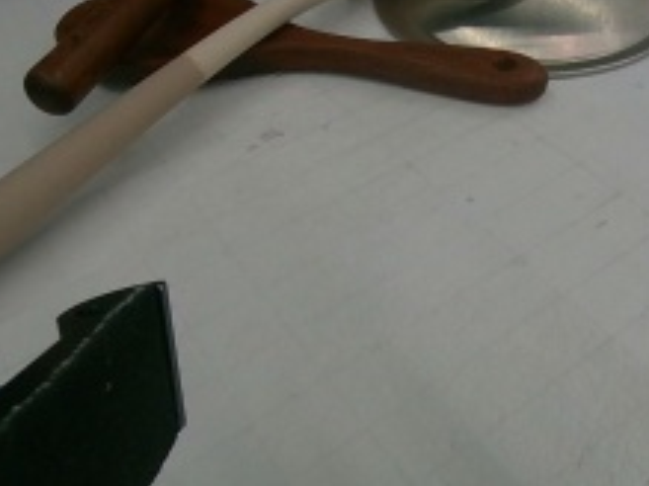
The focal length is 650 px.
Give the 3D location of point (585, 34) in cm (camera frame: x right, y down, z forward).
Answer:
(11.3, -9.1, 27.2)

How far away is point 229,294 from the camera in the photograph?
0.668 feet

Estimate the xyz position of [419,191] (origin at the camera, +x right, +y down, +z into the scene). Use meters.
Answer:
(0.034, -0.018, 0.224)

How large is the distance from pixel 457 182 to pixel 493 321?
61 mm

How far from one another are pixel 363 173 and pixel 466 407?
3.94 inches

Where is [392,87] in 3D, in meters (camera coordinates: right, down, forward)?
(0.029, -0.064, 0.269)

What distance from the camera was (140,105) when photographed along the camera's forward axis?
236 mm

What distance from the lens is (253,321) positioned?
7.71 inches

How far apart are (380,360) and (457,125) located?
0.109 meters

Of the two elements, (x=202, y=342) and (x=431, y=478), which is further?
(x=202, y=342)

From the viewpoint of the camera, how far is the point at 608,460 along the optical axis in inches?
5.88

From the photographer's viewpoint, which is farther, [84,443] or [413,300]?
[413,300]

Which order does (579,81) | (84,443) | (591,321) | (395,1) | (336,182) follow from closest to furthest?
(84,443)
(591,321)
(336,182)
(579,81)
(395,1)

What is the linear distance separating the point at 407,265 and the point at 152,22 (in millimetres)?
164

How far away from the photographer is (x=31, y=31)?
1.101ft

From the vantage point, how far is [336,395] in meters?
0.174

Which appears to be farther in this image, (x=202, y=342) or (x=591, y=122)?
(x=591, y=122)

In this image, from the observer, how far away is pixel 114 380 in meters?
0.079

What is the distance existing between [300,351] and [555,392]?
0.072 m

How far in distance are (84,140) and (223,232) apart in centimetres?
5.4

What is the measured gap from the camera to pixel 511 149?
234mm

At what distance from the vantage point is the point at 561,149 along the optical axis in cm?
23.0

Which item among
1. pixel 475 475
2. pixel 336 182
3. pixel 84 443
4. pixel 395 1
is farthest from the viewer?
pixel 395 1
